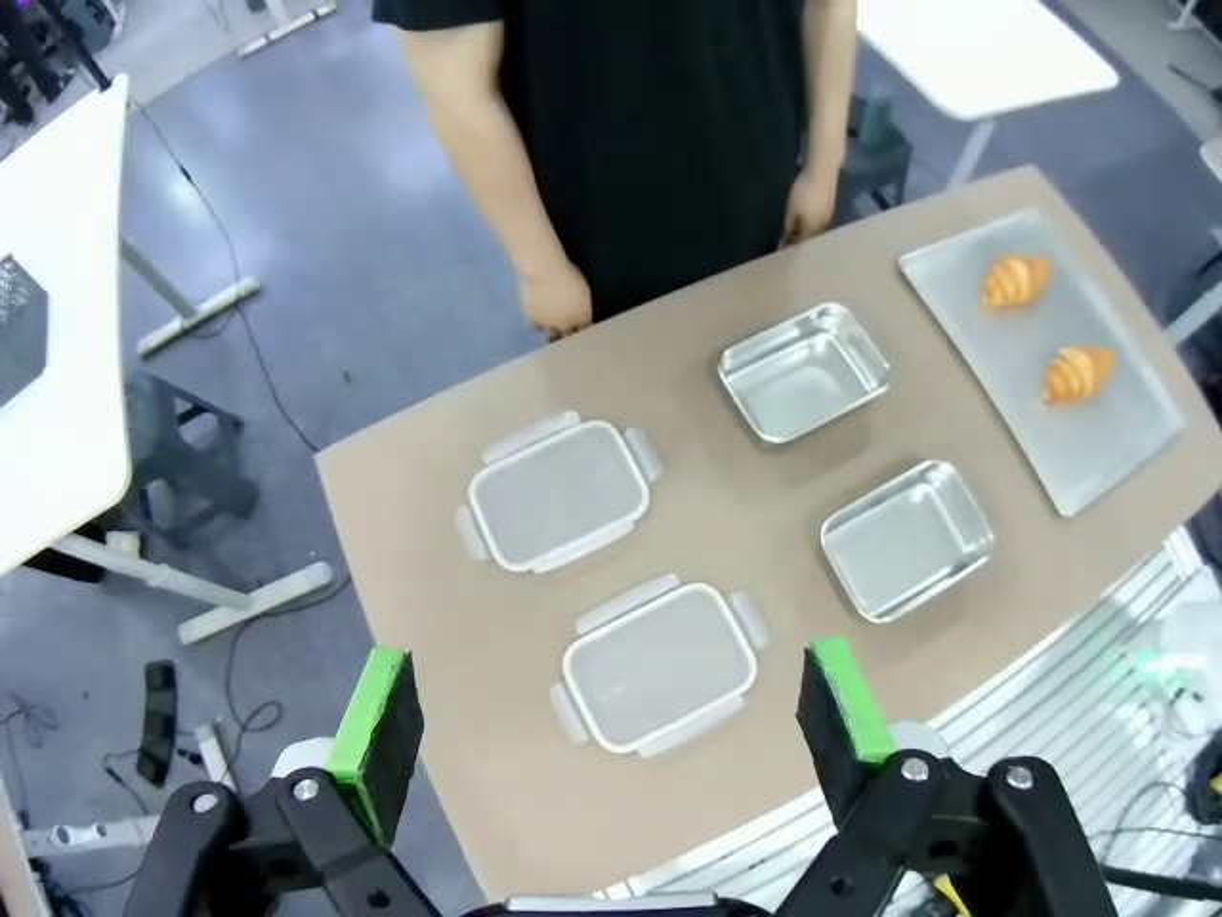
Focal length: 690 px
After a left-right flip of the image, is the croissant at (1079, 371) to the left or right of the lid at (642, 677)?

Left.

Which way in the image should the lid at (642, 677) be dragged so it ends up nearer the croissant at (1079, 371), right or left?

Right.

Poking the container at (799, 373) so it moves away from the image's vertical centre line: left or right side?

Left.

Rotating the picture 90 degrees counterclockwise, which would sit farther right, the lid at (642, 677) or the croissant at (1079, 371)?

The lid.

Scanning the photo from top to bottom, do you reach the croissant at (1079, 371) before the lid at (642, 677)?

Yes.

